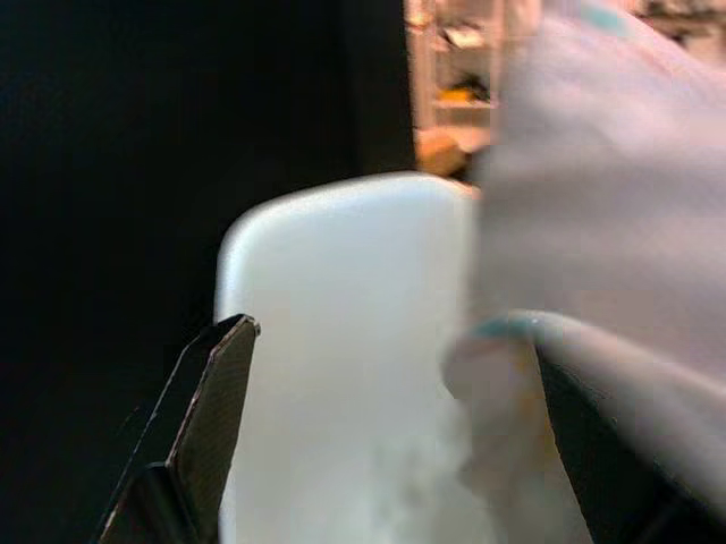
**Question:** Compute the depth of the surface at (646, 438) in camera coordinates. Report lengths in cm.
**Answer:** 7.1 cm

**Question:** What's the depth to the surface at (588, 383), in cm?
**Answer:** 8.4 cm

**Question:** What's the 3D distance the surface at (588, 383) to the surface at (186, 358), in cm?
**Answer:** 7.3 cm

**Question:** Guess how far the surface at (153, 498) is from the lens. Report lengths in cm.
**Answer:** 6.5 cm

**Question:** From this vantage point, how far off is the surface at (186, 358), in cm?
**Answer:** 8.4 cm

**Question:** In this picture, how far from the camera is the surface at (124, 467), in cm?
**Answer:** 6.5 cm

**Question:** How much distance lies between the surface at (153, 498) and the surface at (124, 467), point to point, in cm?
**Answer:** 0.6 cm

